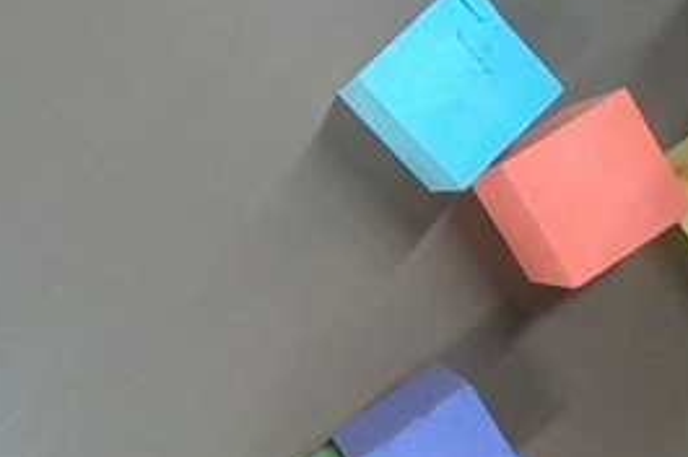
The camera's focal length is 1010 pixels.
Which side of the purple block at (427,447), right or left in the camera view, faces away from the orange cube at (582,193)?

Left

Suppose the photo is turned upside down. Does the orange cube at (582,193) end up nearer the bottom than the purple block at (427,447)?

Yes

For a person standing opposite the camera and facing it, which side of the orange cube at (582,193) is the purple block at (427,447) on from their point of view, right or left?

Right

